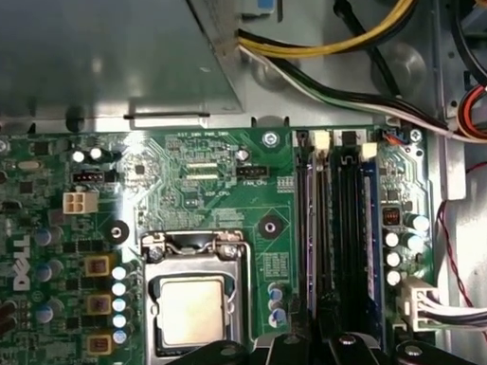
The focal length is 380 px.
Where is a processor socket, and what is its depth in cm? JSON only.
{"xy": [191, 319], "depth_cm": 17.7}
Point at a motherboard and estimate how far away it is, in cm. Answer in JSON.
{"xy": [141, 247], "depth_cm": 18.0}
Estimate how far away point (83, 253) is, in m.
0.182
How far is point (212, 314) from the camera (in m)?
0.177
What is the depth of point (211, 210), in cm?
18.5
